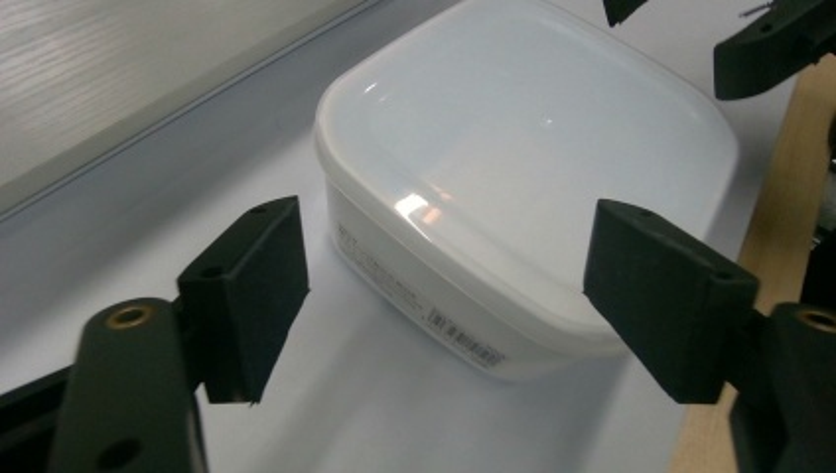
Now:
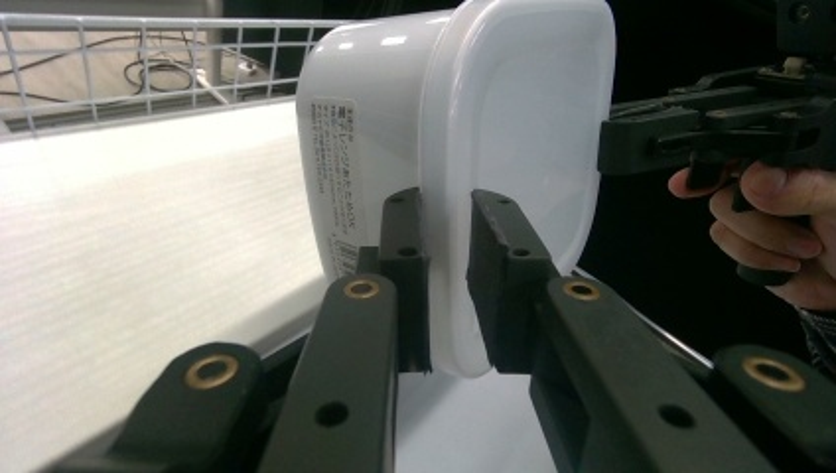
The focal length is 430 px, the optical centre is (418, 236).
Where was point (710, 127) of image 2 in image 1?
moved
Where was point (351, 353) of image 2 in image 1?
on the gripper
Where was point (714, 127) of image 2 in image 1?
moved
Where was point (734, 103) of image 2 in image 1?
moved
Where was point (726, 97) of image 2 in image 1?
moved
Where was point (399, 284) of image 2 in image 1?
on the gripper
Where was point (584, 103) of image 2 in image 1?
moved
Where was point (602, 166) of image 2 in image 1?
moved
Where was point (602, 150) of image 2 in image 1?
moved
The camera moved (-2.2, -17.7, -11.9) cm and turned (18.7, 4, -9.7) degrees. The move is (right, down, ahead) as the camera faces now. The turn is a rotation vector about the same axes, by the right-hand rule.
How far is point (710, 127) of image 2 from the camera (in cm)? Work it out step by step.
In image 1: it moved, so can't triangulate
Depth by eye ≈ 17.3 cm
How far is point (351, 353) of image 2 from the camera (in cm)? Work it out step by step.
In image 1: it moves with the camera, so can't triangulate
Depth by eye ≈ 5.9 cm
